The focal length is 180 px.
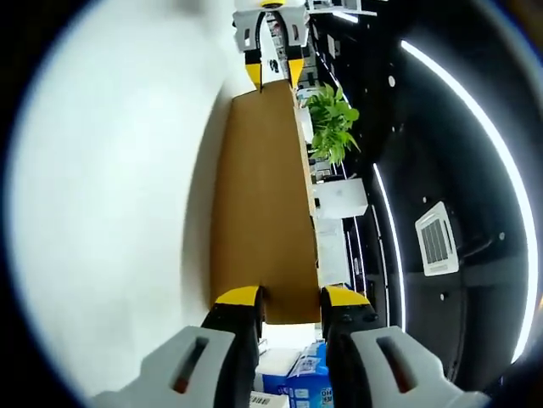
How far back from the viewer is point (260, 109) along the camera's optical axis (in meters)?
0.195

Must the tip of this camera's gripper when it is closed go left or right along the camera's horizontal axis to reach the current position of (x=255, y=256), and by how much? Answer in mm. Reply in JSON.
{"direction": "left", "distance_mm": 33}

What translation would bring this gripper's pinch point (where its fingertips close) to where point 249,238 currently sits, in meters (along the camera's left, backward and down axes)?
(0.038, -0.005, -0.032)

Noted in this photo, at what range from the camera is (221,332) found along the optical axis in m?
0.060

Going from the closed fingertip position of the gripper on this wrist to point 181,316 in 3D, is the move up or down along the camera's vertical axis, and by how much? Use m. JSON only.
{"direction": "down", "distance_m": 0.020}

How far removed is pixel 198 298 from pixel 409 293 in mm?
3980

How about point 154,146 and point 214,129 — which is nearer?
point 154,146

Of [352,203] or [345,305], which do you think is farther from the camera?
[352,203]

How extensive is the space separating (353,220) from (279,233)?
20.426 ft

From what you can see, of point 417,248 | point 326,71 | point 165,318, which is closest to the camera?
point 165,318

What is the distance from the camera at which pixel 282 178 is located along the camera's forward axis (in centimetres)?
14.5

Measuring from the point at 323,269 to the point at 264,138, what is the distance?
104.6 cm

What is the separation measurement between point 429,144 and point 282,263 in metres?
2.824

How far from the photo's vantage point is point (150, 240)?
3.33 inches

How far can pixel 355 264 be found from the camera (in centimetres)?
550.6

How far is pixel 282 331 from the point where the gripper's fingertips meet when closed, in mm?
267

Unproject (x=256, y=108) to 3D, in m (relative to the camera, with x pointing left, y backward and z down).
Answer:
(0.036, -0.198, -0.124)

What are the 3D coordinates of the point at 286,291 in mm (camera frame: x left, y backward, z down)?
(-1, -111, 57)

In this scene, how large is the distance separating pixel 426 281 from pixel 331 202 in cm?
368.8

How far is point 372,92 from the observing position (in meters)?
2.951

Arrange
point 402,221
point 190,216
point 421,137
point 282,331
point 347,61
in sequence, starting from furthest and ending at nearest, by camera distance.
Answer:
point 347,61 > point 402,221 > point 421,137 > point 282,331 > point 190,216

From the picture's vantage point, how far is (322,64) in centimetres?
431.7

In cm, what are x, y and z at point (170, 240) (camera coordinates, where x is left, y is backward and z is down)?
(7.8, -10.3, 2.2)

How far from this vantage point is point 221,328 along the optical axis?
6.4cm

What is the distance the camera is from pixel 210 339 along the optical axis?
0.054 meters

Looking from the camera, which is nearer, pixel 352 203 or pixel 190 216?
pixel 190 216
